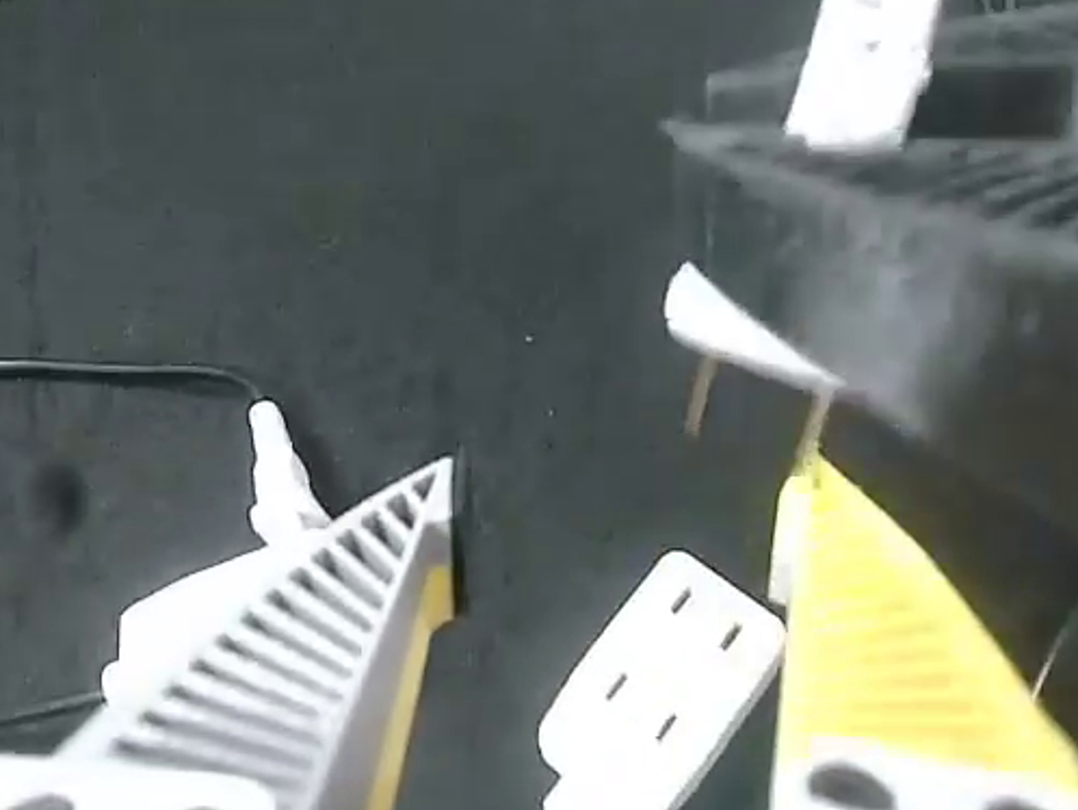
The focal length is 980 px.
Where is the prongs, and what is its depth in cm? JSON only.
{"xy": [700, 393], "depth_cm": 25.5}
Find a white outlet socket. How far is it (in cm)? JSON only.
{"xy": [665, 691], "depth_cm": 20.0}
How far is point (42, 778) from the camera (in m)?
0.07
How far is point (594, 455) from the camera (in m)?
0.25
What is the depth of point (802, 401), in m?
0.25
